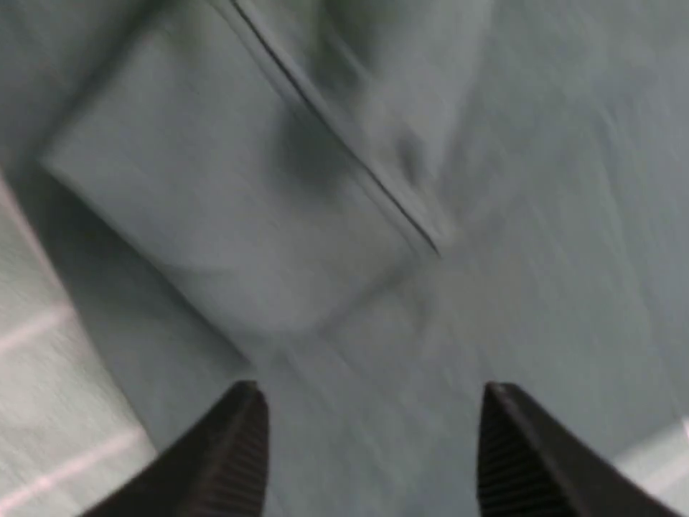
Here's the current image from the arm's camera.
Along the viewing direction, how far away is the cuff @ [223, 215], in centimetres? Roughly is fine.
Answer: Depth: 17 cm.
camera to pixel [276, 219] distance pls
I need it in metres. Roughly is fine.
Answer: The depth is 0.18 m.
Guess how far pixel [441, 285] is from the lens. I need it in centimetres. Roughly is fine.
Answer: About 19 cm from the camera.
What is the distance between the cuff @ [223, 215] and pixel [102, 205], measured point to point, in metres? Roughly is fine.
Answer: Around 0.03 m.
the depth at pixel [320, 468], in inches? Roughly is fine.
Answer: About 8 in.
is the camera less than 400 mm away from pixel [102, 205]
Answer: Yep
